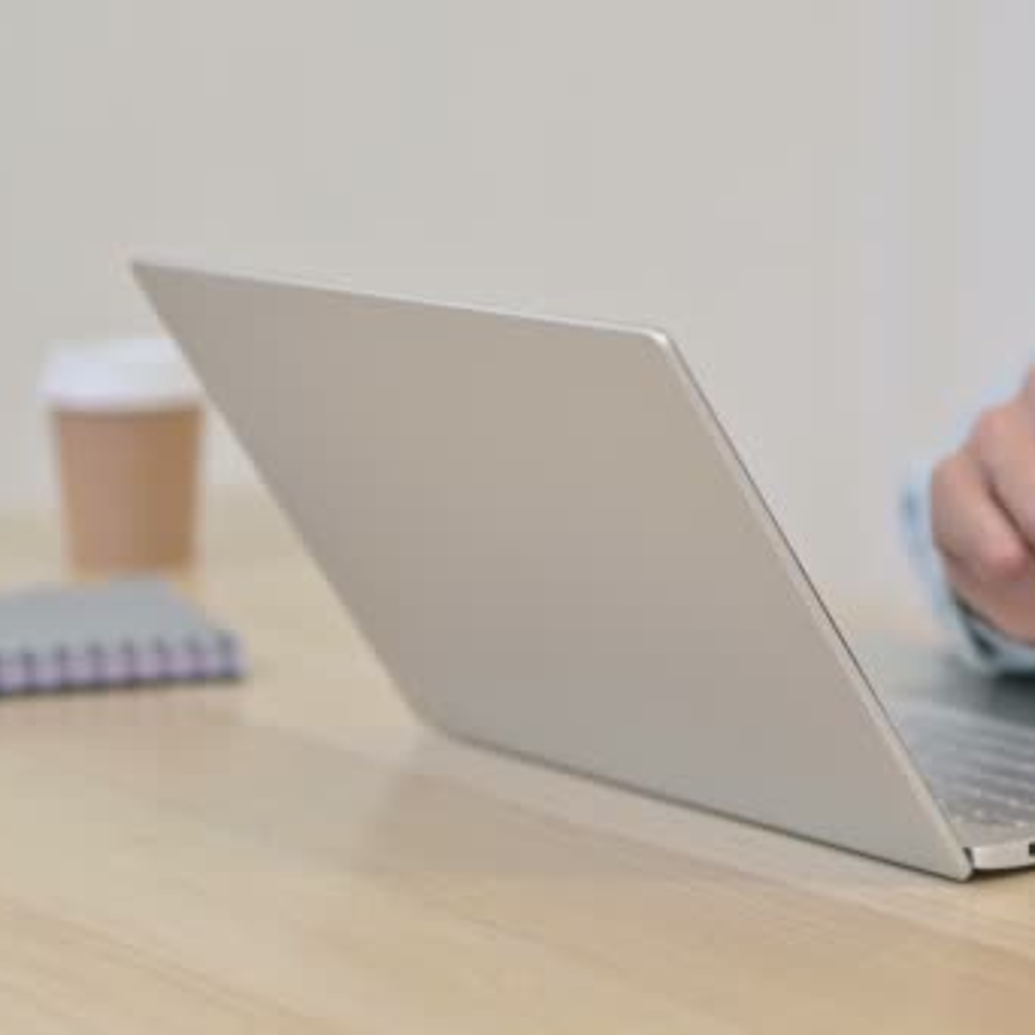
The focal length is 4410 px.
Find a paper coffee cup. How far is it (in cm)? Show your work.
Location: (125, 455)
Opposite edges: (116, 340), (137, 570)
Size in pixels = sqrt((137 - 116)^2 + (570 - 340)^2) = 231 px
Real size ≈ 11.1 cm
Depth = focal length * real size / size in pixels = 4410 * 11.1 / 231 = 211.9 cm
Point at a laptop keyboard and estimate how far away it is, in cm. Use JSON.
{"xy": [1030, 773], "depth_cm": 156.9}
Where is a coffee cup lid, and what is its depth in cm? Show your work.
Location: (119, 376)
Opposite edges: (43, 373), (201, 385)
Size in pixels = sqrt((201 - 43)^2 + (385 - 373)^2) = 158 px
Real size ≈ 7.5 cm
Depth = focal length * real size / size in pixels = 4410 * 7.5 / 158 = 209.3 cm
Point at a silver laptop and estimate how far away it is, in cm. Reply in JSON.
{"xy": [646, 588], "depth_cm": 148.0}
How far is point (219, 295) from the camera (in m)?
1.576
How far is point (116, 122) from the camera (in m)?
2.666
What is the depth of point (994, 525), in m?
1.678
